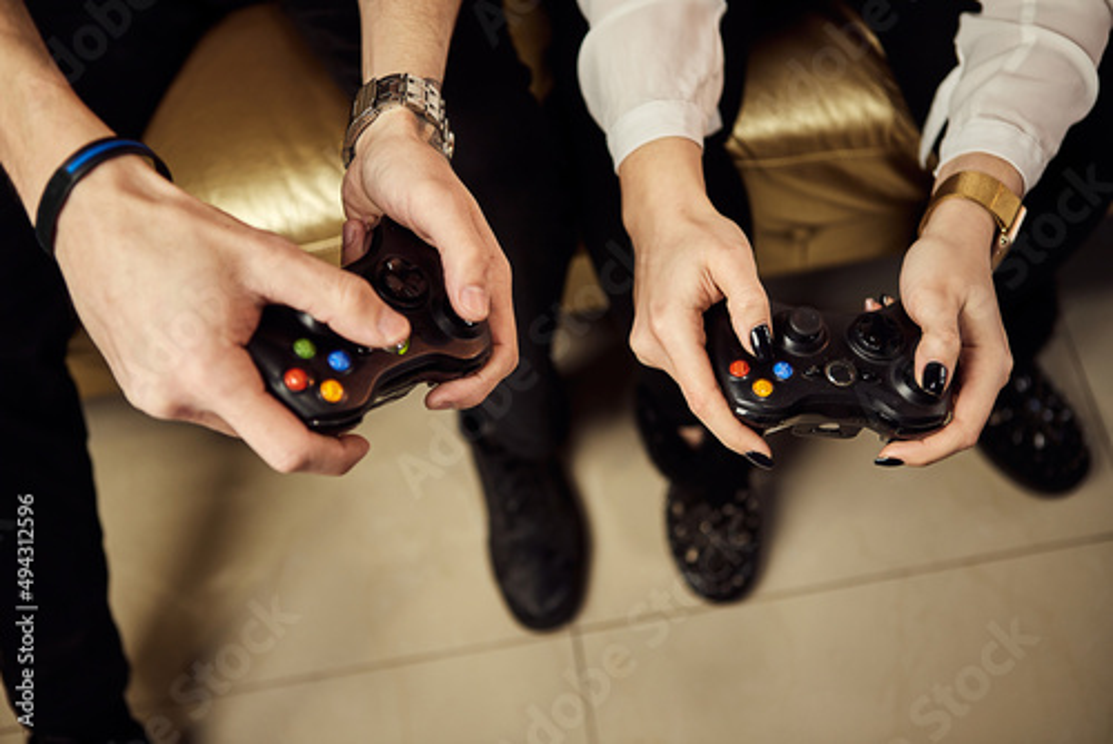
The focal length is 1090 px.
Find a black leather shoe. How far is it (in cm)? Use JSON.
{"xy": [704, 504], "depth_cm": 105.7}
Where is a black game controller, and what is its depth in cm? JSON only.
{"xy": [366, 370], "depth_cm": 62.5}
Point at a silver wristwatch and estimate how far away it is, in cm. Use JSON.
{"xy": [395, 99], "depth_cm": 71.6}
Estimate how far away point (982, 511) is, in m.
1.070
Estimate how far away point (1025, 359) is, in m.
1.062
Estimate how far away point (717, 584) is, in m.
1.038
